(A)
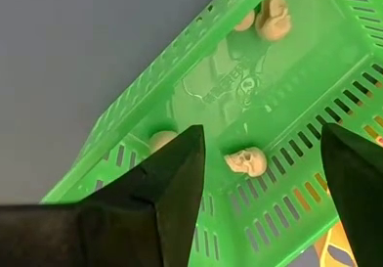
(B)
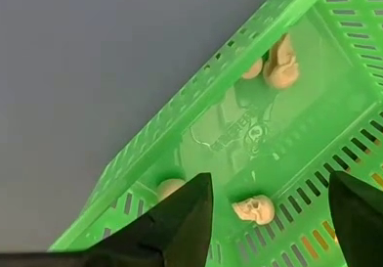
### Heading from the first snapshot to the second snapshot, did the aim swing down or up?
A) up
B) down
A

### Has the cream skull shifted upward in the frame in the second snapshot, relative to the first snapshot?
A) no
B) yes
A

